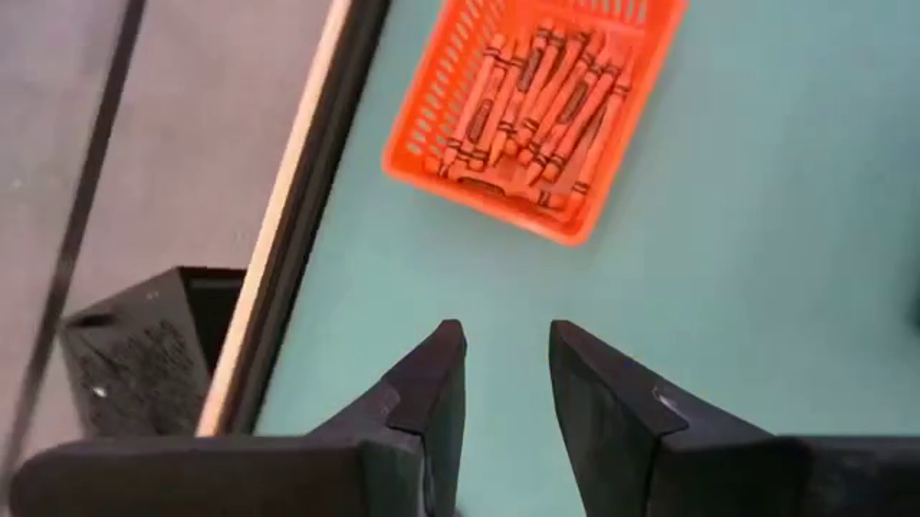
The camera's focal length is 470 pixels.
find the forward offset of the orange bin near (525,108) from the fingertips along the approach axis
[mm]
208
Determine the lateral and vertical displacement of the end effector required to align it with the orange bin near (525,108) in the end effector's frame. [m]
right by 0.03, then up by 0.05
